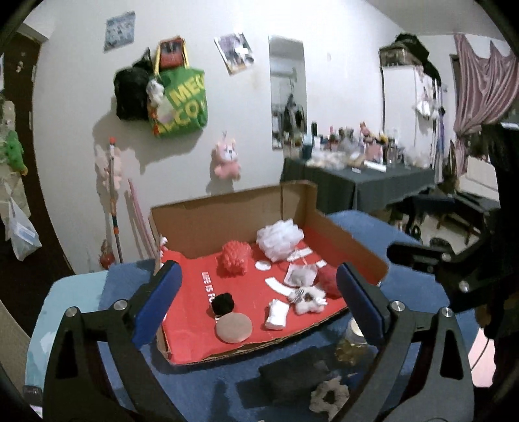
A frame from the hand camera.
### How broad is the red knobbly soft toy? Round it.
5 cm

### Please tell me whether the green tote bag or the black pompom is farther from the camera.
the green tote bag

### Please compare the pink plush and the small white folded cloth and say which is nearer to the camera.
the small white folded cloth

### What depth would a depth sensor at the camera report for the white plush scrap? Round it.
30 cm

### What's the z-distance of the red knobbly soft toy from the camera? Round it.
35 cm

